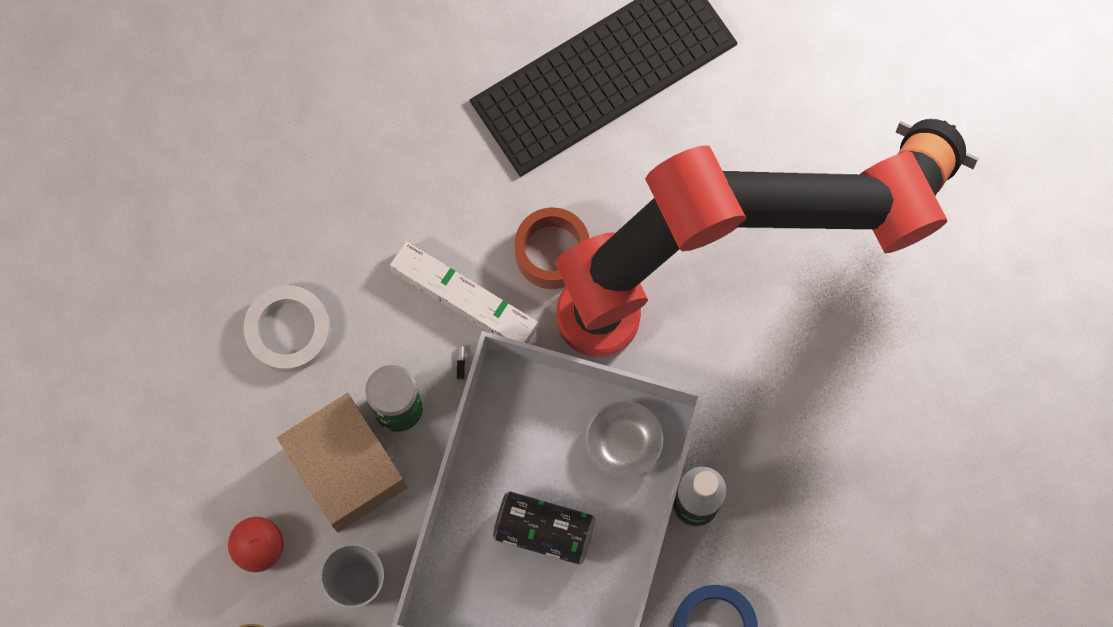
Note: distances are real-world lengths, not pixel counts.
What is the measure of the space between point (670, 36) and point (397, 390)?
2.106 feet

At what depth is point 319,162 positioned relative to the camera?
8.800 ft

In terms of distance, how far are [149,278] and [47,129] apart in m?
0.261

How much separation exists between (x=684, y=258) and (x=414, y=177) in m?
0.386

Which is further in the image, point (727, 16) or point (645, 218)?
point (727, 16)

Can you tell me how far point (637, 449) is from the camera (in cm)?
258.1

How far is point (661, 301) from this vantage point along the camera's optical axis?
2636 mm

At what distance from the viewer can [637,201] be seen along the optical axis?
2.669 meters

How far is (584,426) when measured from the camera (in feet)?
8.504

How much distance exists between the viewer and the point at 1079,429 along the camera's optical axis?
2.595 m

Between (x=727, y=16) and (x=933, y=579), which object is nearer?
(x=933, y=579)

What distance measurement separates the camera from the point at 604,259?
2.378 metres

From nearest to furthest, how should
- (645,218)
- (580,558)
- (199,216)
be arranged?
(645,218) < (580,558) < (199,216)

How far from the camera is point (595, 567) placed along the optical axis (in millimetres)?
2548

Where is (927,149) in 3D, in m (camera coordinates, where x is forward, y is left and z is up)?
(2.399, -0.456, 0.201)

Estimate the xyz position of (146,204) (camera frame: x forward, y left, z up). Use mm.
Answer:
(2668, 560, 148)

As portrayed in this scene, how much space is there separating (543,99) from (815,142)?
1.244 feet
